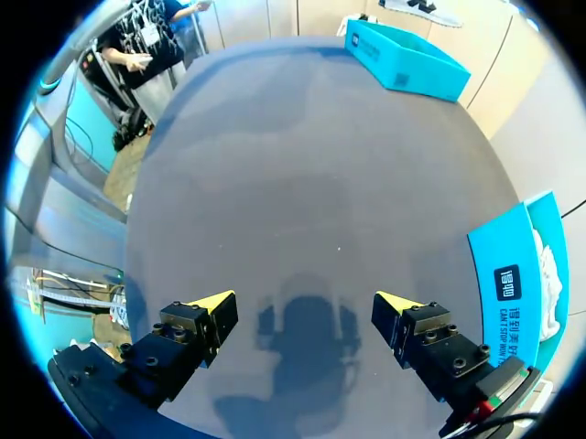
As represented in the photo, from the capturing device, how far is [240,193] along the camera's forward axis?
0.933ft

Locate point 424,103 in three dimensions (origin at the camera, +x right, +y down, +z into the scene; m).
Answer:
(0.325, -0.333, 0.376)

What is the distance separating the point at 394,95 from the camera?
0.38m

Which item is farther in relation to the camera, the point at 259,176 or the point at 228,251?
the point at 259,176

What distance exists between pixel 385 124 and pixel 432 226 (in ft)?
0.74

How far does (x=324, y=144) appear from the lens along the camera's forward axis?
314 millimetres

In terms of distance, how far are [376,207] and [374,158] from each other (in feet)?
0.31

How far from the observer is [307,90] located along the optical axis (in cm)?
37.5

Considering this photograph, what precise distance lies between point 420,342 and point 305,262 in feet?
0.64

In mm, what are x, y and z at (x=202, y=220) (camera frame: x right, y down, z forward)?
(-161, -6, 270)

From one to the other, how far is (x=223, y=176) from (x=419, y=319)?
1.055ft

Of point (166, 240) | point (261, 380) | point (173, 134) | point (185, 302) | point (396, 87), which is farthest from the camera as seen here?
point (396, 87)

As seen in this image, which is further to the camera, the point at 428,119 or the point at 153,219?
the point at 428,119

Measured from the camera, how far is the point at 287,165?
11.78 inches

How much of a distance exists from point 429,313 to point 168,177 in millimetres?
425

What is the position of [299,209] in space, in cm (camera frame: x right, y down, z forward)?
(-0.9, -2.1, 27.4)

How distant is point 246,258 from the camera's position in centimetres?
25.2

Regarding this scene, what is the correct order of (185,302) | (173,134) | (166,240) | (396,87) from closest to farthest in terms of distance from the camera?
(185,302)
(166,240)
(173,134)
(396,87)

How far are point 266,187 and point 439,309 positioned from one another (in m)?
0.27

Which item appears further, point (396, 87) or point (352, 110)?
point (396, 87)

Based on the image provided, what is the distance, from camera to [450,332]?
2.38 inches

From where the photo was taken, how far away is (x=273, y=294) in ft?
0.77

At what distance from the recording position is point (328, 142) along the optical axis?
1.037 ft
